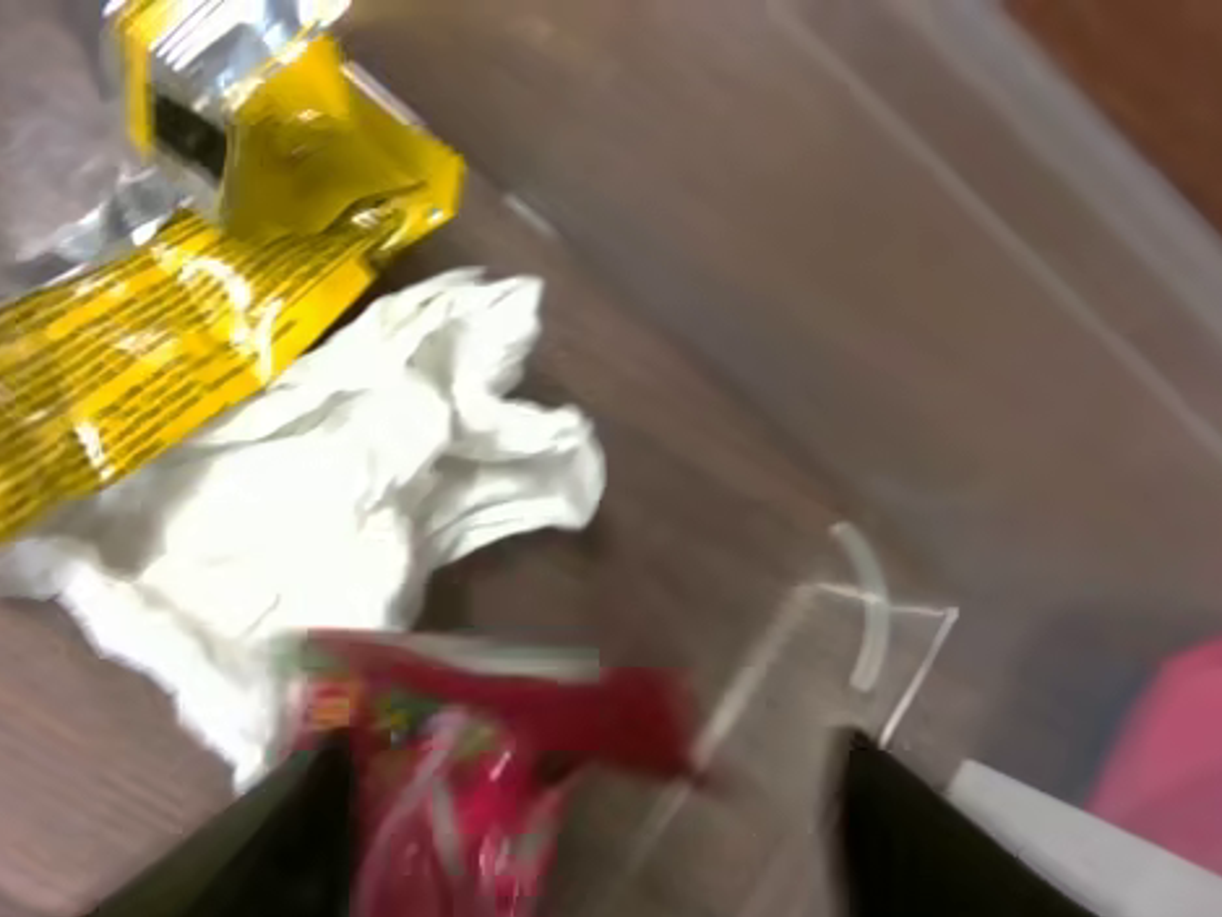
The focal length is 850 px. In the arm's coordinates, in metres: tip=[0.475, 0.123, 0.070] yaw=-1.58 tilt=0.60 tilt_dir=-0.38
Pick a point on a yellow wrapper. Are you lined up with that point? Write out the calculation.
Yellow wrapper: at (53, 339)
Going straight down, the gripper lands at: (499, 672)
Gap right in the image ~ -0.073 m
Gap up in the image ~ 0.055 m
Image right, in the arm's axes = (cos(yaw), sin(yaw)) = (cos(-1.58), sin(-1.58)) = (-0.009, -1.000)
Image up, in the arm's axes = (-sin(yaw), cos(yaw)) = (1.000, -0.009)
Move = gap right * image right + gap up * image up = -0.073 * (-0.009, -1.000) + 0.055 * (1.000, -0.009) = (0.056, 0.073) m
Target = tip + move = (0.475, 0.123) + (0.056, 0.073) = (0.531, 0.196) m
Length of the move = sqrt(0.056**2 + 0.073**2) = 0.092 m
Lined up (within 0.02 m)? 0.092 >= 0.02, so no
